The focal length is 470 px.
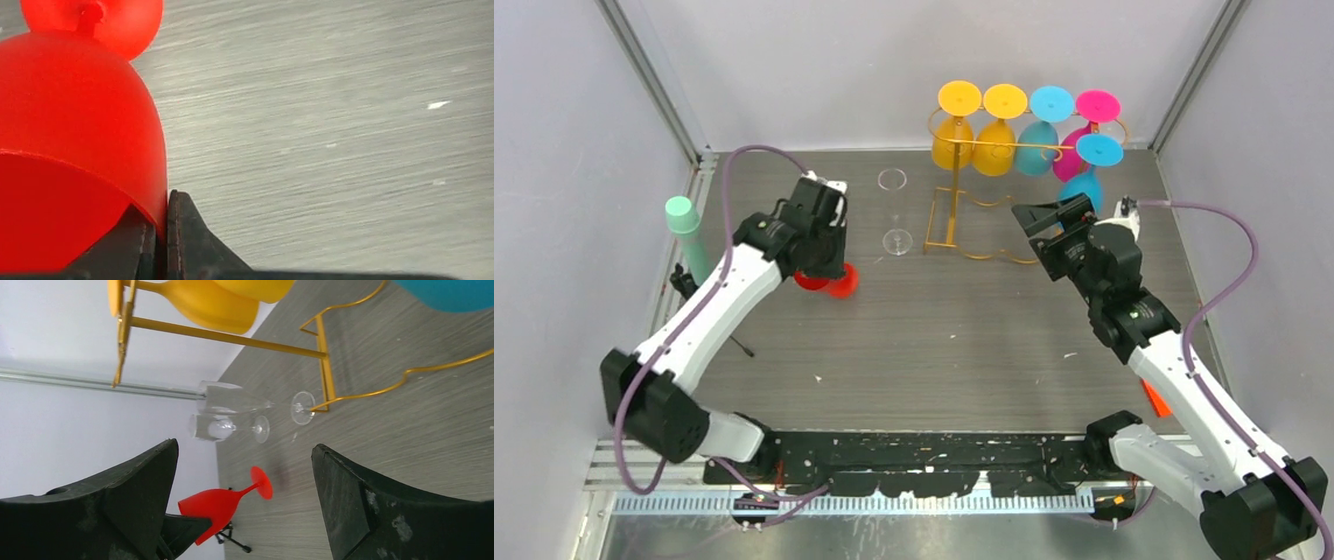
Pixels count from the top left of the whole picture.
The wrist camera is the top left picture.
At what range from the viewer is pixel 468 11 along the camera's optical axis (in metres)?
0.348

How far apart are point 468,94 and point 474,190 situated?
7.9 cm

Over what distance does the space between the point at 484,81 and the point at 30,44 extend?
1.092ft

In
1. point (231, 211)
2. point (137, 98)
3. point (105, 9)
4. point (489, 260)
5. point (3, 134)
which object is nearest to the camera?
point (3, 134)

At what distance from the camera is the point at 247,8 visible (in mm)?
308

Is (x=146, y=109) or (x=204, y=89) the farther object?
(x=204, y=89)

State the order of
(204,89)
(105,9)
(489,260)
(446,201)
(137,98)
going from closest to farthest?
(137,98) < (105,9) < (204,89) < (446,201) < (489,260)

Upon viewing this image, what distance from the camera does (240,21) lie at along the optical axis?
30.9 centimetres

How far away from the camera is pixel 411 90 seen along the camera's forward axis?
0.355 meters

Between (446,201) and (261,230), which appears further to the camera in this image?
(446,201)

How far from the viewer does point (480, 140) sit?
0.382m

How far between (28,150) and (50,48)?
0.152 feet

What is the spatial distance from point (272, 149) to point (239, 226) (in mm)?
64

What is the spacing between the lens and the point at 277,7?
1.026 feet

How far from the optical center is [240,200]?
1.142 ft

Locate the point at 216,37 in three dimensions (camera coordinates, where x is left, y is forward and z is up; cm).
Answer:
(2.1, 30.9, 6.8)

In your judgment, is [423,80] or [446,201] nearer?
[423,80]

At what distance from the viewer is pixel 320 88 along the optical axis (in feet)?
1.107

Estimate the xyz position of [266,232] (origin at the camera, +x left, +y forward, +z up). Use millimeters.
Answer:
(-13, 362, -70)

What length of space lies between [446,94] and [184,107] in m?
0.191

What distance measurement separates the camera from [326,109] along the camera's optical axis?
0.344 meters

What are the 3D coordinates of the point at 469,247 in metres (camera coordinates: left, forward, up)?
(-0.177, 0.411, -0.087)

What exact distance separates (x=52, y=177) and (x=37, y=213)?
13 millimetres
